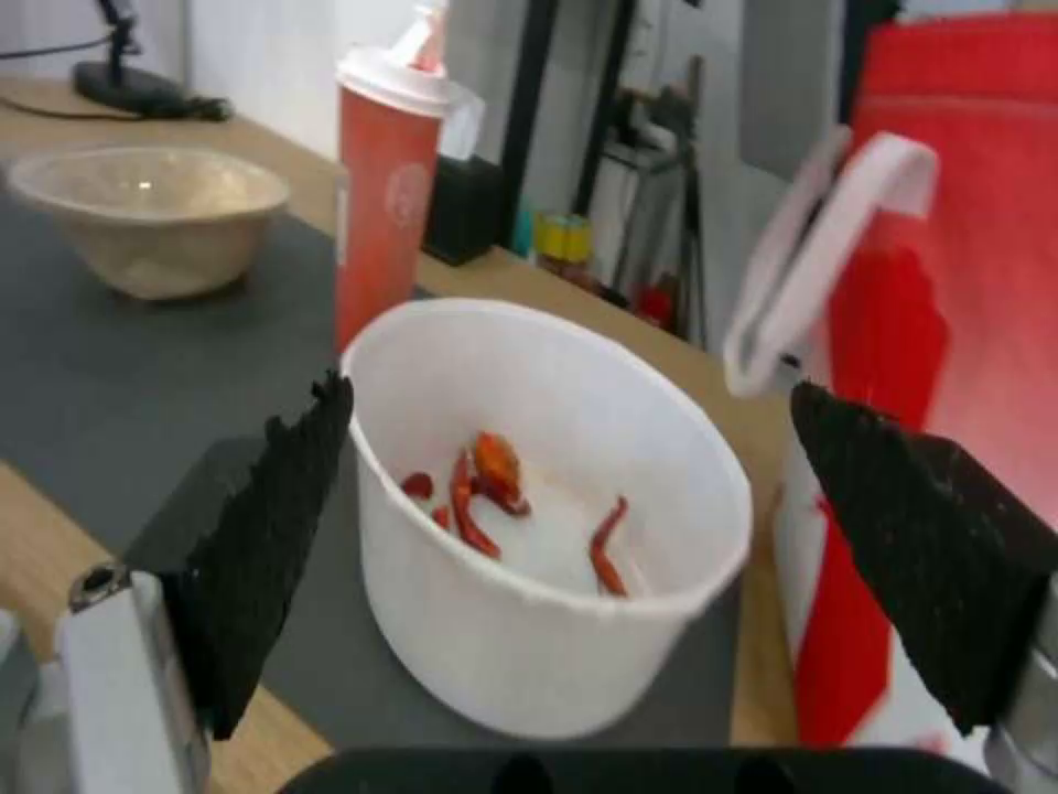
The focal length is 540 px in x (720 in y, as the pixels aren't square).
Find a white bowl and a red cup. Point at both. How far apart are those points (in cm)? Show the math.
White bowl: at (516, 641), depth ≈ 21.9 cm
Red cup: at (395, 103), depth ≈ 37.1 cm
Gap across the image ≈ 24.4 cm
Depth gap = 37.1 - 21.9 = 15.2 cm
Straight-line distance = sqrt(gap across the image^2 + depth gap^2) = sqrt(24.4^2 + 15.2^2) = 28.7 cm
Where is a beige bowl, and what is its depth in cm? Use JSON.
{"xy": [166, 222], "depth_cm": 40.0}
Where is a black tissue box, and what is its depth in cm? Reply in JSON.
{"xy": [464, 211], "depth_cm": 70.1}
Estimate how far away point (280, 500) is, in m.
0.093
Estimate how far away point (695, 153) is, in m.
2.513
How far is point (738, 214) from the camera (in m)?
2.666
